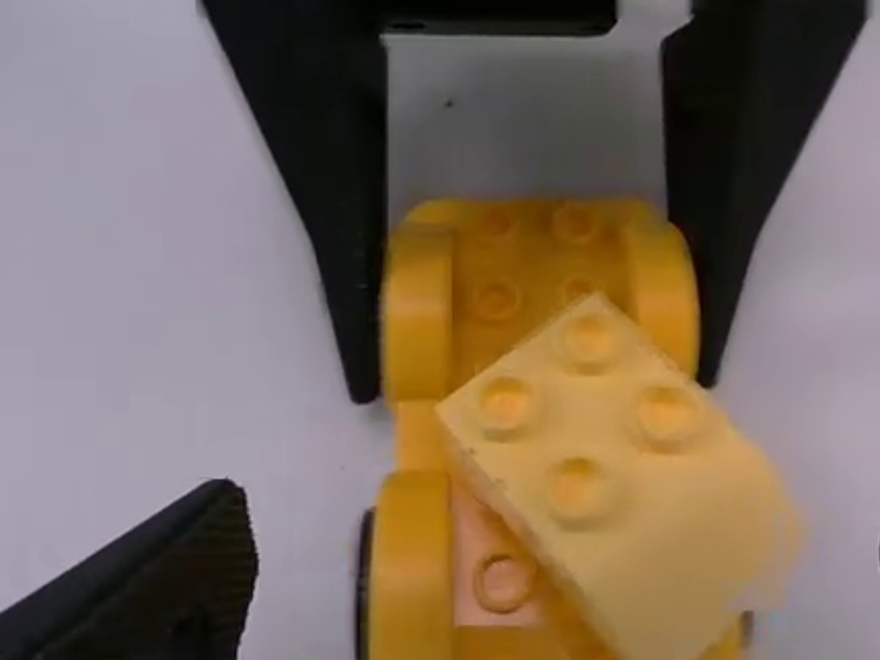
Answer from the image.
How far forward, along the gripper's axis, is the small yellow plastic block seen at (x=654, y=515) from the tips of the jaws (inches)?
0.5 in.
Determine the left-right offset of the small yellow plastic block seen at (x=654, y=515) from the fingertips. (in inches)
Right by 0.5 in.
